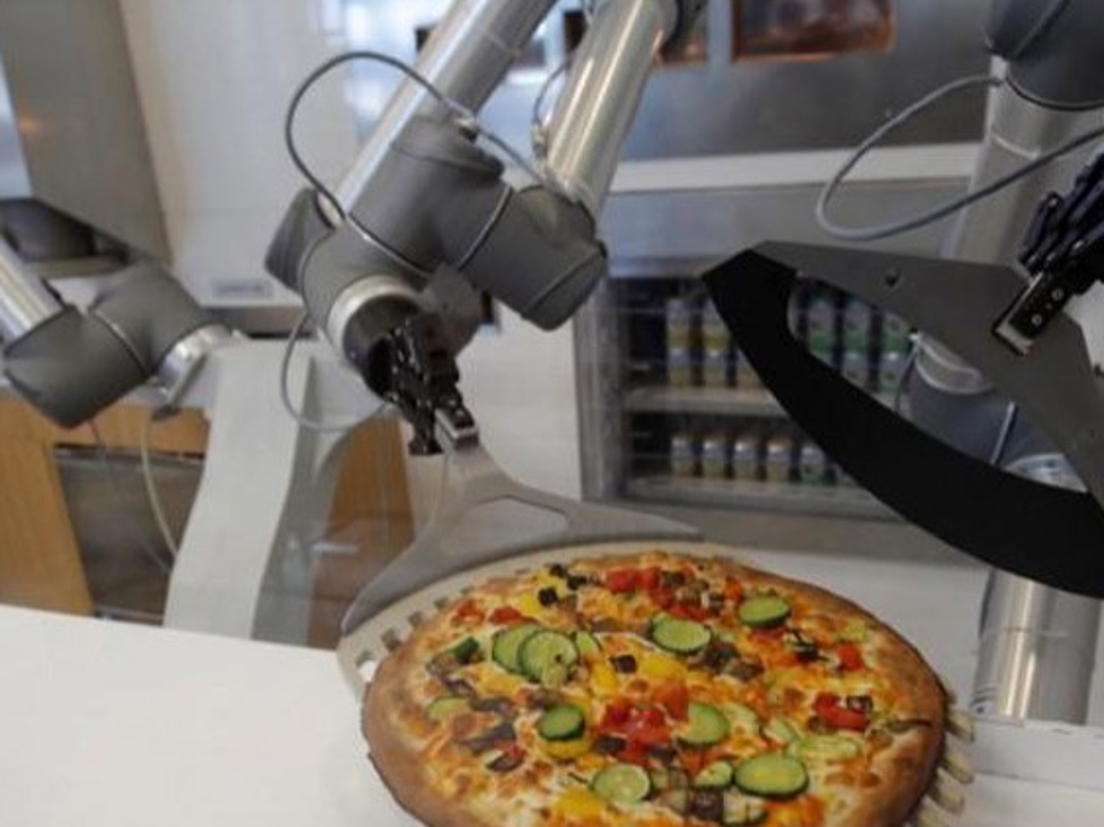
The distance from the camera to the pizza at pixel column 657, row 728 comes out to 518 millimeters.
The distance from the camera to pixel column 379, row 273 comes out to 624 millimeters.
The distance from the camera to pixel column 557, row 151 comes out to 674 millimeters.
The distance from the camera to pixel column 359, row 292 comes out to 616 millimeters.
